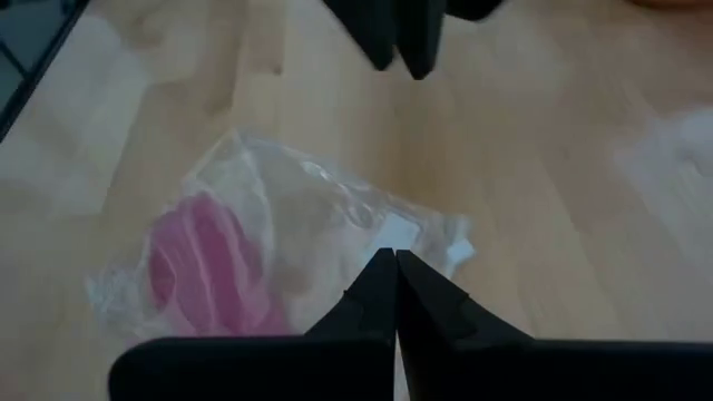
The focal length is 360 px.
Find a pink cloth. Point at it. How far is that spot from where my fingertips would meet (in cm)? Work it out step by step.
Where the fingertips would meet: at (395, 263), depth ≈ 10.9 cm
Pink cloth: at (214, 299), depth ≈ 19.9 cm
Ahead = object depth - fingertip depth = 19.9 - 10.9 = 9.0 cm
Right of the fingertips ≈ -9.1 cm
Down from the fingertips ≈ 3.5 cm
Distance = sqrt(ahead^2 + right^2 + down^2) = sqrt(9.0^2 + (-9.1)^2 + 3.5^2) = 13.3 cm
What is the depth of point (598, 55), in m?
0.280
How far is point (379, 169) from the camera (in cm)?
24.2
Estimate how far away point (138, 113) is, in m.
0.305
